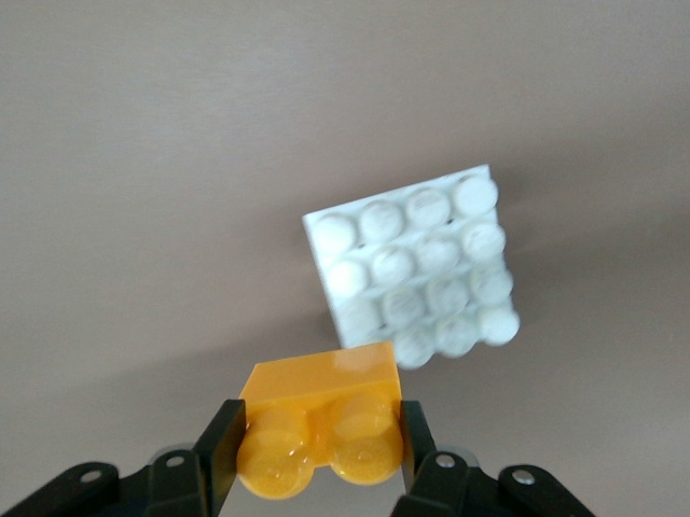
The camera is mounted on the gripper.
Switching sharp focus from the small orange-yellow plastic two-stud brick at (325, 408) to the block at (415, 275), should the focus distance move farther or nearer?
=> farther
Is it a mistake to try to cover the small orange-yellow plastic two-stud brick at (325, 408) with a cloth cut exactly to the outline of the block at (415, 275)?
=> no
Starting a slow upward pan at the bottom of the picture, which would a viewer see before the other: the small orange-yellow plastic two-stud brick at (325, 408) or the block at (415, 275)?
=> the small orange-yellow plastic two-stud brick
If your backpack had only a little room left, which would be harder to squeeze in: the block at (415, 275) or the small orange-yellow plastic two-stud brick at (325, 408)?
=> the block
